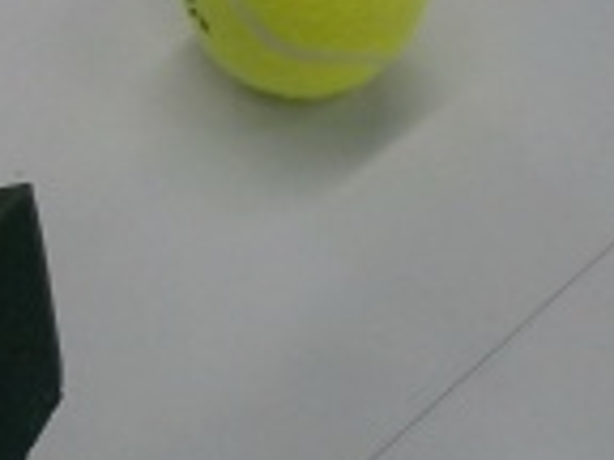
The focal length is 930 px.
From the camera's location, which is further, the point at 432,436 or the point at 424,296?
the point at 424,296

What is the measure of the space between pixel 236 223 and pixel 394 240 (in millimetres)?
41

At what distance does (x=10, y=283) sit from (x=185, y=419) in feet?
0.40

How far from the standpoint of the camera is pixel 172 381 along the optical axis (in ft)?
0.70

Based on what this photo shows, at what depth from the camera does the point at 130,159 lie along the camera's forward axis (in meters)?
0.25

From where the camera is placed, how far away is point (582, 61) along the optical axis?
29.0 cm

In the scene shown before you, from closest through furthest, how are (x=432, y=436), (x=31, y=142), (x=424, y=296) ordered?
(x=432, y=436) < (x=424, y=296) < (x=31, y=142)

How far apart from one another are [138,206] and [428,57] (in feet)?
0.33

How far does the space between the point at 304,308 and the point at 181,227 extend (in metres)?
0.04

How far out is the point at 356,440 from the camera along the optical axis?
20.7cm

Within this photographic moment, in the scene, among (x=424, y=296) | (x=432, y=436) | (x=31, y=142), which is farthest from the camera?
(x=31, y=142)

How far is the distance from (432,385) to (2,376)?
0.469ft

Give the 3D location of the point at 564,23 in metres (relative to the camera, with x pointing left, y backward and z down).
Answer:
(-0.083, -0.300, -0.066)

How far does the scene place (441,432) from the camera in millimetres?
210

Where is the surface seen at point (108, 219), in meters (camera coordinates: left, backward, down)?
(0.049, -0.239, -0.002)

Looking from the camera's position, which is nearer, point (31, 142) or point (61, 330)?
point (61, 330)

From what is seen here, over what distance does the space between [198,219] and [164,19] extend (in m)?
0.08

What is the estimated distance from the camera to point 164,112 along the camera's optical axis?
0.26 m

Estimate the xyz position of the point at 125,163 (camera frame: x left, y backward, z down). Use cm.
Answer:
(4.7, -25.1, -1.7)

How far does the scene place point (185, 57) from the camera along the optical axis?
0.28 m

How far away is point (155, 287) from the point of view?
0.23m

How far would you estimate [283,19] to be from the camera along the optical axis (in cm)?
22.8
